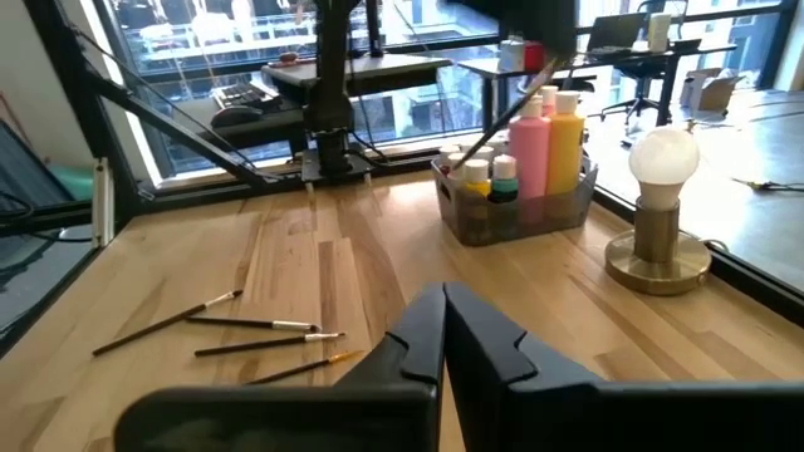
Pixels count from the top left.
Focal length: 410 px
**Question:** Figure out the length of the pink bottle at pixel <529, 129>.
A: 11.9 cm
B: 5.7 cm
C: 8.2 cm
D: 3.9 cm
**Answer:** A

**Question:** width of the pink bottle at pixel <529, 129>?
A: 3.0 cm
B: 6.9 cm
C: 2.0 cm
D: 4.6 cm
**Answer:** D

**Question:** Now find how far the thin paintbrush at pixel <233, 294> is from the pink bottle at pixel <529, 129>.
A: 39.8 cm
B: 67.5 cm
C: 13.8 cm
D: 23.5 cm
**Answer:** A

